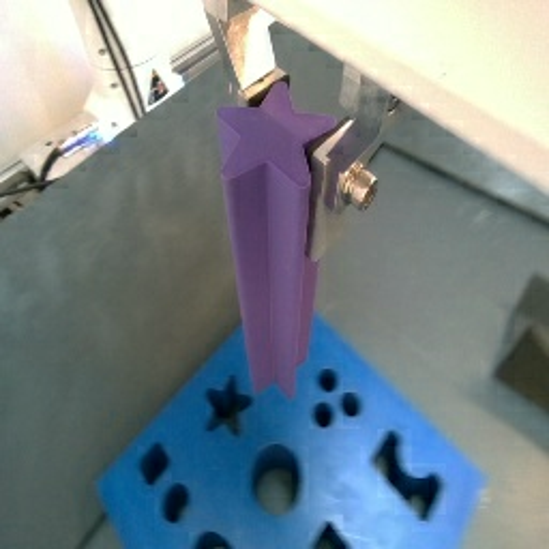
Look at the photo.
The distance from the camera to the spot at column 16, row 76 is sixty-six centimetres.
The distance from the camera to the spot at column 500, row 176 is forty-nine centimetres.
The distance from the camera to the spot at column 395, row 138 is fifty-eight centimetres.
The distance from the camera to the spot at column 48, row 93 is seventy-one centimetres.
The distance from the camera to the spot at column 28, row 149 is sixty-three centimetres.
The distance from the camera to the spot at column 65, row 91 is seventy-three centimetres.
